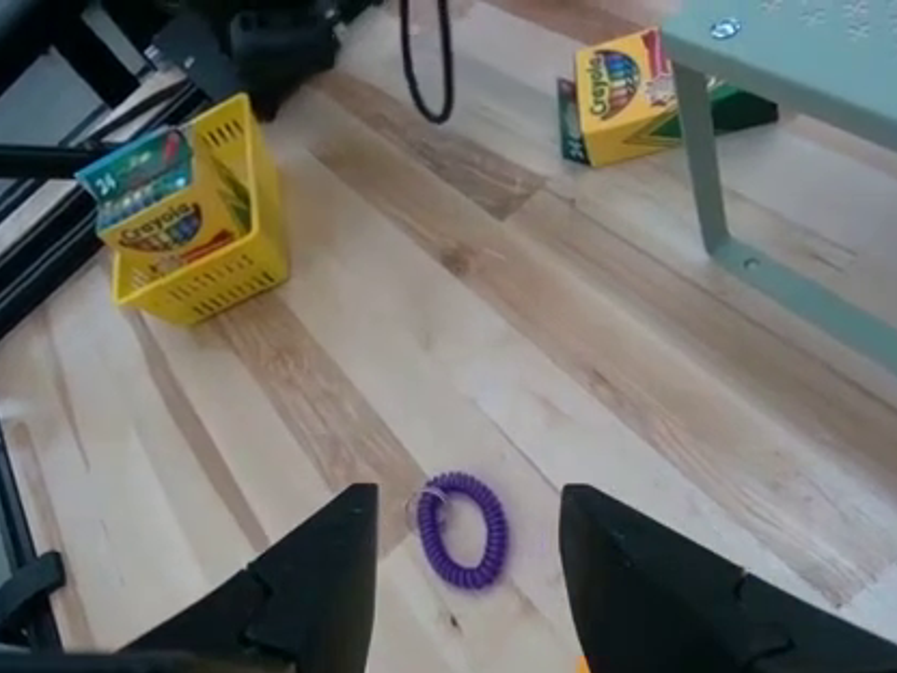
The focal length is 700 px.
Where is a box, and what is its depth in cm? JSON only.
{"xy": [171, 195], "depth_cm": 43.4}
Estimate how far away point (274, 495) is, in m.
0.398
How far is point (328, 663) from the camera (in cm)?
7.0
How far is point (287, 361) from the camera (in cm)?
44.4
